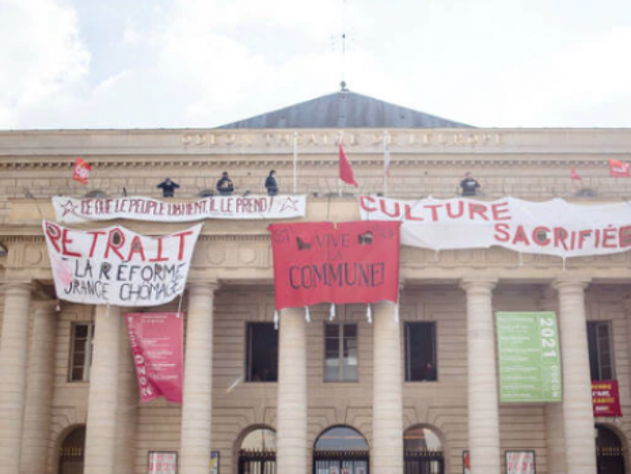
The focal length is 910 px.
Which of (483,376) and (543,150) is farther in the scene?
(543,150)

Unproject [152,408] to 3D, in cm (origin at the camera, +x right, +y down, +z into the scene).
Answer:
(-506, 531, 2838)

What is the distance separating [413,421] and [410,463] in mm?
1299

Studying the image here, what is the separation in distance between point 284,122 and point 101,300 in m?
13.8

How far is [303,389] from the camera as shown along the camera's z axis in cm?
2468

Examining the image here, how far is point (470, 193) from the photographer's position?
2801cm

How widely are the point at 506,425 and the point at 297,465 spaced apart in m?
7.39

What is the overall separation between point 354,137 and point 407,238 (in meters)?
7.49

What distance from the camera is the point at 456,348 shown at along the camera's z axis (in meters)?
28.5

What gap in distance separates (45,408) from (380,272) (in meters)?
11.5

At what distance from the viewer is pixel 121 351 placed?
1070 inches

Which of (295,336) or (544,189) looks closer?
(295,336)

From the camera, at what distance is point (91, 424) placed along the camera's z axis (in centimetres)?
2470

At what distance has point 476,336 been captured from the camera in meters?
24.9

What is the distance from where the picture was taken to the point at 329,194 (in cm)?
3008

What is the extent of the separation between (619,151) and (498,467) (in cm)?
1313

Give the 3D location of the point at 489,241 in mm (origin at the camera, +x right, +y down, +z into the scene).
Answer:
(4828, 113, 25279)

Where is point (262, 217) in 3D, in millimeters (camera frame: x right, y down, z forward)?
(-1475, -526, 25615)

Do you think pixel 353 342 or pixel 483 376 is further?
pixel 353 342

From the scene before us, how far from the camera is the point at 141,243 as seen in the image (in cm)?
2559

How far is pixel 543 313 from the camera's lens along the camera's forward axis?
25.1m
